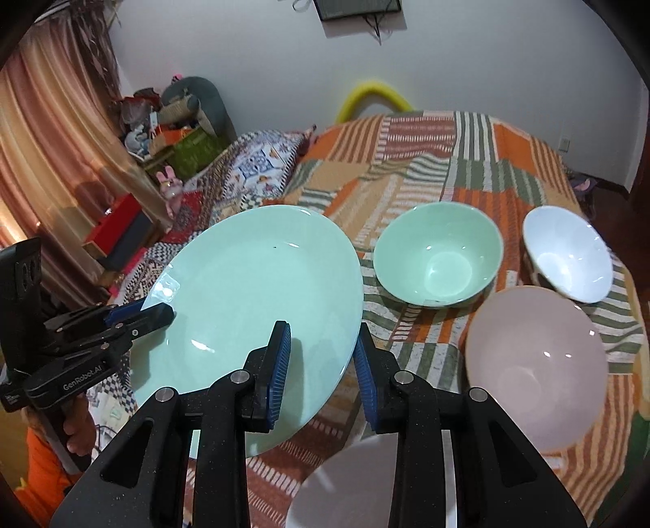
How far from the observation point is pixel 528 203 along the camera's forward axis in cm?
29.5

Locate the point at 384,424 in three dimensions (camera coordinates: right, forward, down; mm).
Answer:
(21, 66, 48)

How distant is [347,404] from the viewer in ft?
0.685

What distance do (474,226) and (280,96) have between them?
56.46 inches

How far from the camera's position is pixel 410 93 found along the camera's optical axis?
1.039 meters

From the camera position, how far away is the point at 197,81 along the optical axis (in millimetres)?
1091

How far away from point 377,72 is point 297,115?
0.546 metres

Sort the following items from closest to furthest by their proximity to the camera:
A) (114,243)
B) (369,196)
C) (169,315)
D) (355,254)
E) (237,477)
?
(237,477) < (355,254) < (169,315) < (369,196) < (114,243)

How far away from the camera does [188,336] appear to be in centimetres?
16.5

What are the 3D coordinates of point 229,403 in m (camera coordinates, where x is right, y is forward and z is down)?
(-0.027, 0.066, 0.041)

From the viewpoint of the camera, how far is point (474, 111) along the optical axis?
3.226 ft

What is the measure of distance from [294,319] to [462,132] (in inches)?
23.57

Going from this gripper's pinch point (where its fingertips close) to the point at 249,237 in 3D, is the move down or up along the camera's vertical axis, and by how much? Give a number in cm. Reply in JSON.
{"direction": "up", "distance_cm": 6.2}

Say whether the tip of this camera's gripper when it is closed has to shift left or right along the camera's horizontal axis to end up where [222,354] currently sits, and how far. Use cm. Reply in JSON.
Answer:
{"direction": "left", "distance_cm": 6.3}

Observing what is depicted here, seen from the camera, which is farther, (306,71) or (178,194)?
(306,71)

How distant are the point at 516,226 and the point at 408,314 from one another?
0.651 ft

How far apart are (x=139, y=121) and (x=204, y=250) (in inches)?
71.24

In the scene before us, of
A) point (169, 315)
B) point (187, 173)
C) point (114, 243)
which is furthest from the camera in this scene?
point (187, 173)

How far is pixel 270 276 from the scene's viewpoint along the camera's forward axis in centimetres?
17.0

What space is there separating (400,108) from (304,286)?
1.397 meters

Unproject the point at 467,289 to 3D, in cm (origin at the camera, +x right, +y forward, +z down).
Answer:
(16.3, 24.0, 2.1)

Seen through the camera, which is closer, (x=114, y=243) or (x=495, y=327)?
(x=495, y=327)

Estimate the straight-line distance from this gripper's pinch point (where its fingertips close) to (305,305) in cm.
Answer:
2.5

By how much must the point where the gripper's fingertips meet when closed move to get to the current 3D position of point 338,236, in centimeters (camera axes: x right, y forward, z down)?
(1.1, 2.4, -5.7)

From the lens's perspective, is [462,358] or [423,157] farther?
[423,157]

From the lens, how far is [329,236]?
0.158m

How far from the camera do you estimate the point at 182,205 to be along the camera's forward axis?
81.9 centimetres
